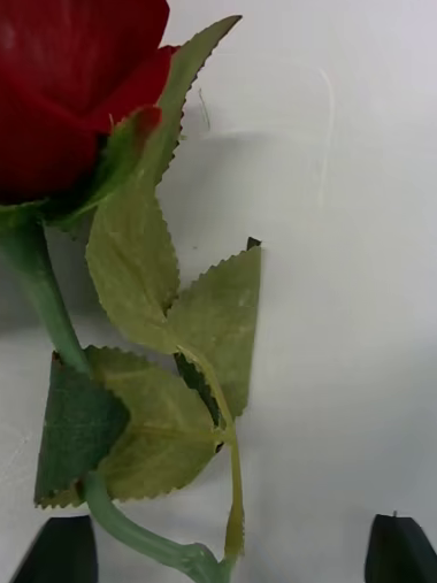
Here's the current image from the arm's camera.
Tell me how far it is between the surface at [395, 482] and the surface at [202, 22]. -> approx. 14.3cm
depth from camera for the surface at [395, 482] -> approx. 12.9cm
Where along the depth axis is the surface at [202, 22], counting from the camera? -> approx. 12.8cm
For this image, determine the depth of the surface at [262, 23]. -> approx. 13.1cm
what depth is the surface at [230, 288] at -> approx. 12.0cm
